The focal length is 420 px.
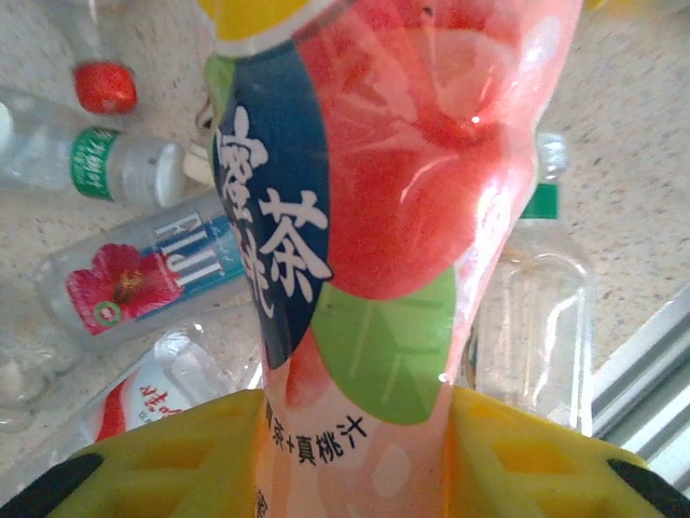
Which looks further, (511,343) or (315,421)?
(511,343)

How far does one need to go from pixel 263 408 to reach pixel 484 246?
50mm

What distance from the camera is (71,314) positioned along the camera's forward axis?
8.10 inches

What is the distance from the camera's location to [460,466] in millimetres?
66

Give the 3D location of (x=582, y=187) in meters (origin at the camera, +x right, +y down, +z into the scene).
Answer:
(0.151, -0.045, 0.264)

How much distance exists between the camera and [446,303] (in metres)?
0.059

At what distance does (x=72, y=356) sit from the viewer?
23.4 cm

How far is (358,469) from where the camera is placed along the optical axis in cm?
6.6

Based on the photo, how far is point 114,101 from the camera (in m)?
0.228

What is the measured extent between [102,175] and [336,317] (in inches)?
8.24

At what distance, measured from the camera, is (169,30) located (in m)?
0.265

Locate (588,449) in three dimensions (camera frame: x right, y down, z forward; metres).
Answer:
(0.037, 0.029, 0.064)

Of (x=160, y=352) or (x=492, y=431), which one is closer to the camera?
(x=492, y=431)

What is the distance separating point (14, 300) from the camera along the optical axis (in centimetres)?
25.9

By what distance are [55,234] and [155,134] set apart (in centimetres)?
8.9

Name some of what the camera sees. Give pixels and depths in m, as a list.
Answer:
- pink bottle [377, 216]: 0.054 m

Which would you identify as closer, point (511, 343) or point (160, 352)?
point (160, 352)

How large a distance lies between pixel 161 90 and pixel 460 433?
27.3 cm
